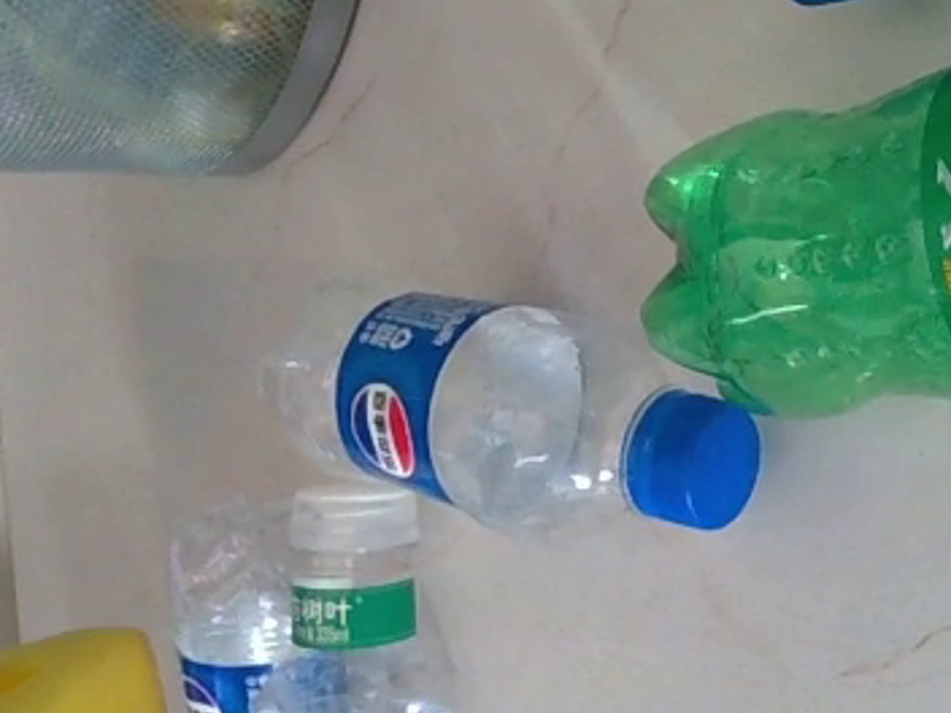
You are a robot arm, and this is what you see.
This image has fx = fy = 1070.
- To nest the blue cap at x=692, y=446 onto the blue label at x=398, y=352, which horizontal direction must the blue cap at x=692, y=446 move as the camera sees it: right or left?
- Left.
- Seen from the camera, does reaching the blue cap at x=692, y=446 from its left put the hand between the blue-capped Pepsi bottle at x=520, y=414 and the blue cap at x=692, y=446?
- Yes.
